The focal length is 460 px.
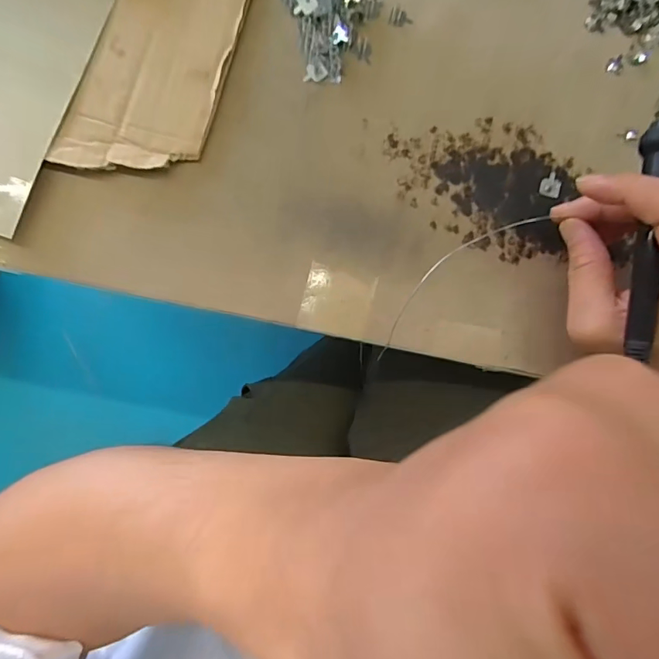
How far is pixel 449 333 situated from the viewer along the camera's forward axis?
0.303 meters

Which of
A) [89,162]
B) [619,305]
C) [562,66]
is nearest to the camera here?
[619,305]

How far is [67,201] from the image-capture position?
0.287 meters

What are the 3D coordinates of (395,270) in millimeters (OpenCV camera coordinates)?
(44, -39, 303)

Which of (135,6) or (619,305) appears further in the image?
(135,6)

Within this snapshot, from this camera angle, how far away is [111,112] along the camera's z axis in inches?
11.51

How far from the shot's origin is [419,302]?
0.301 metres

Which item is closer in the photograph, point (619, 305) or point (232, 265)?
point (619, 305)

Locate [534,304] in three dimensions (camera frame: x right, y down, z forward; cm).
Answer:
(13.7, -1.7, 30.4)

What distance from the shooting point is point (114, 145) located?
292mm

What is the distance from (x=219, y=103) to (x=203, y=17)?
5.6 centimetres

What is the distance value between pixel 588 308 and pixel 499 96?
161 mm

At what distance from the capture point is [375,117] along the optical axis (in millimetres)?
309

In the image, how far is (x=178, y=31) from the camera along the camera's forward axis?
298mm

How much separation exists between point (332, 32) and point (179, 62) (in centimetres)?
10.4

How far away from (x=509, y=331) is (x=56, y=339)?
116.4 cm

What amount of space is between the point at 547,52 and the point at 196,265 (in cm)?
28.0

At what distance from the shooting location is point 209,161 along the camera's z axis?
0.979 feet

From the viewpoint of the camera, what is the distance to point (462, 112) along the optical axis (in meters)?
0.309

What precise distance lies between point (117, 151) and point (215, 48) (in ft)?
0.307

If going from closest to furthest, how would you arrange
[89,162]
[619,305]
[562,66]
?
[619,305]
[89,162]
[562,66]

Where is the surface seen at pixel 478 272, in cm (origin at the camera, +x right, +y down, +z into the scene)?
(10.0, -3.8, 30.5)

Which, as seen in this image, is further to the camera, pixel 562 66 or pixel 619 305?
pixel 562 66
